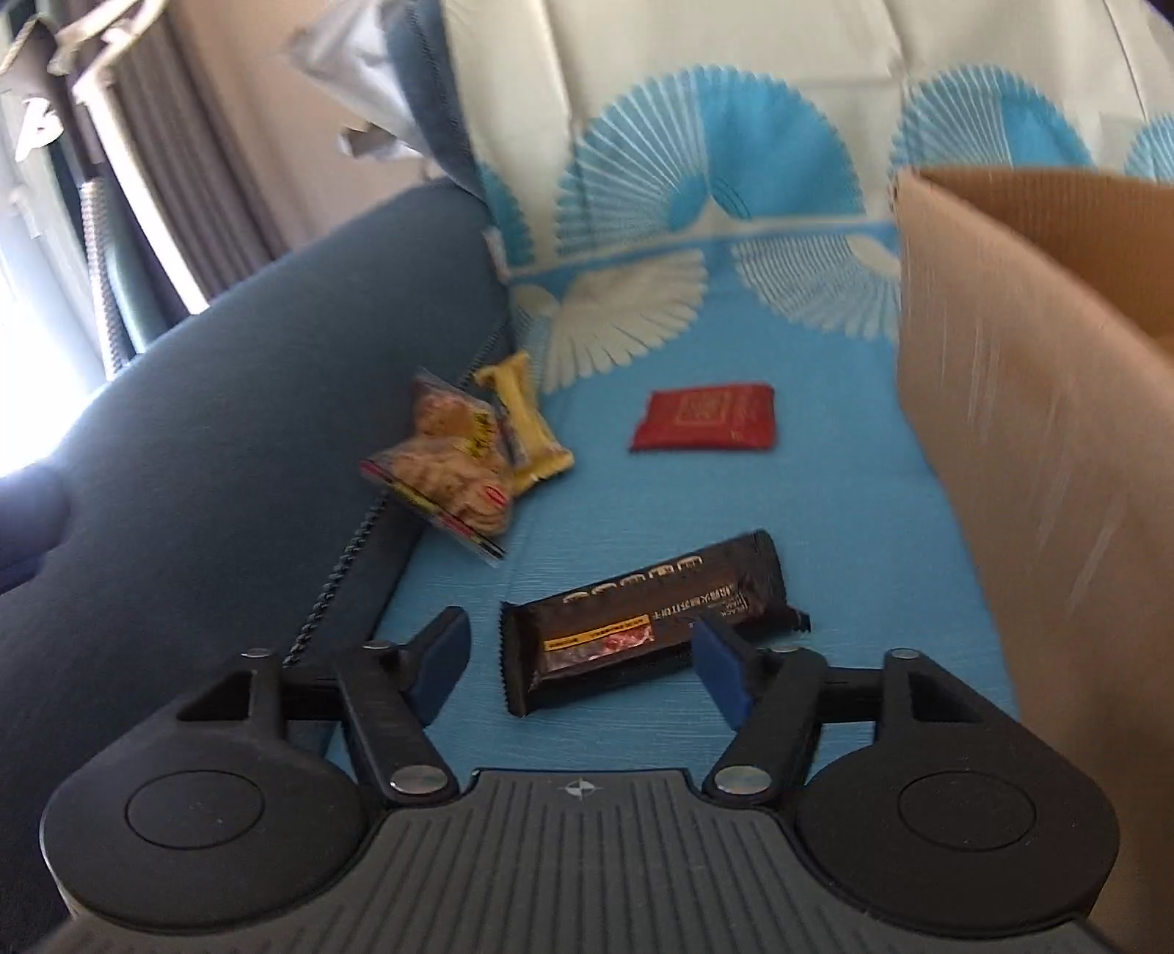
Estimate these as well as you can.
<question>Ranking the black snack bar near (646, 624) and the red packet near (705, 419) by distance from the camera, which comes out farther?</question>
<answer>The red packet.</answer>
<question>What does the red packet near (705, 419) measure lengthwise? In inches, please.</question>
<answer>3.1 inches.</answer>
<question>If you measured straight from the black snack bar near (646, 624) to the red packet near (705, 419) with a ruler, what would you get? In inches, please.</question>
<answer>5.6 inches.</answer>
